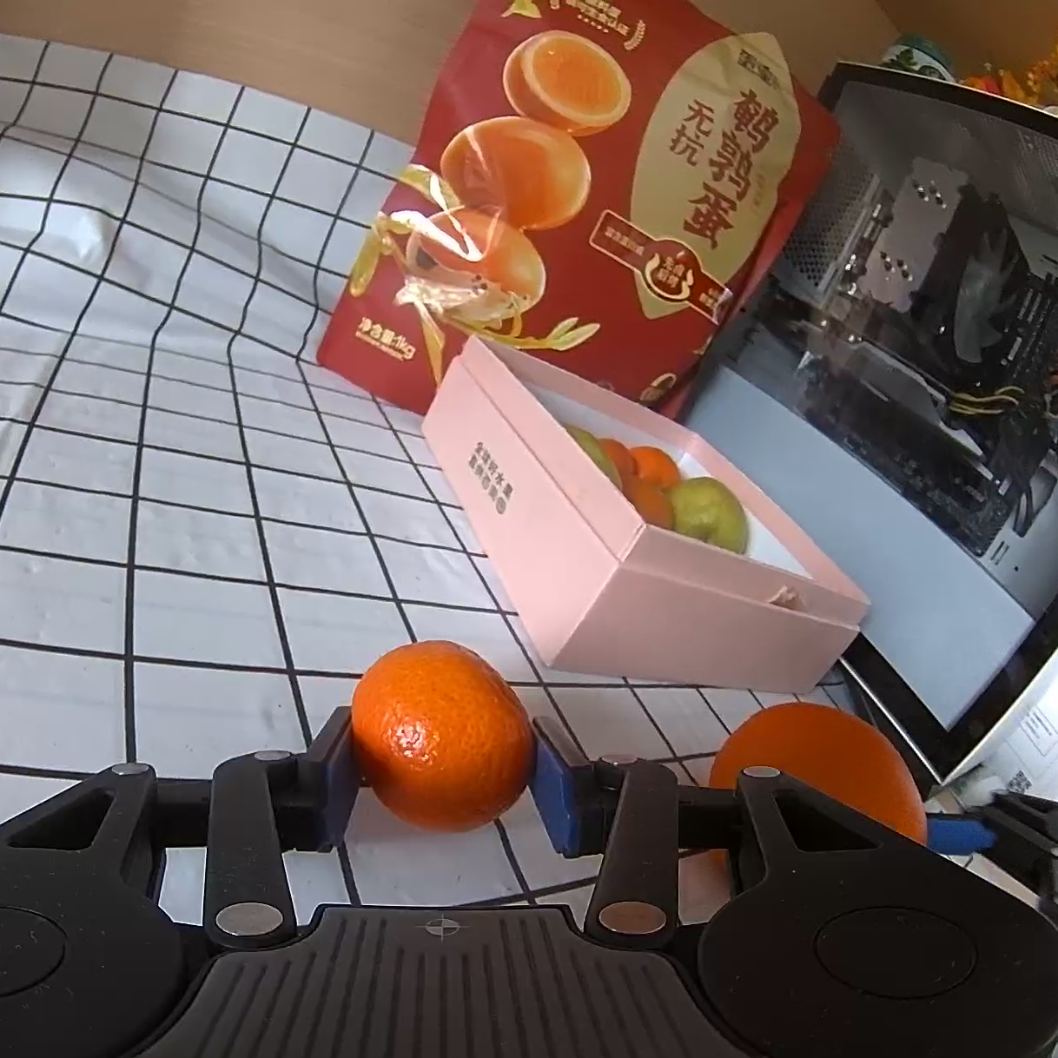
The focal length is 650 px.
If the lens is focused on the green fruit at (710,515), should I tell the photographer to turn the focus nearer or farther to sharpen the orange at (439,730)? nearer
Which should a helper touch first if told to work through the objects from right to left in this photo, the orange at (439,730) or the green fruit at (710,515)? the green fruit
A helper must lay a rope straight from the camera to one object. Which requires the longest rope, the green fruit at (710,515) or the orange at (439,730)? the green fruit
